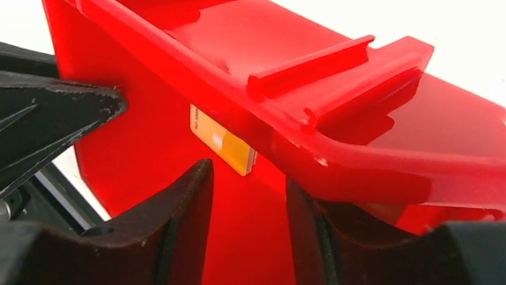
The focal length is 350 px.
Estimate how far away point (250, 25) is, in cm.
14.1
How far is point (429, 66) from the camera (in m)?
0.251
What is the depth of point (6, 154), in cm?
15.6
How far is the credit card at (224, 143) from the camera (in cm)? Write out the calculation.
True span: about 4.9 cm
Endpoints: (190, 113), (252, 167)
Span in pixels = sqrt((252 - 190)^2 + (167 - 113)^2) = 82 px
Distance from the camera = focal length * true span / span in pixels = 350 * 4.9 / 82 = 20.9 cm
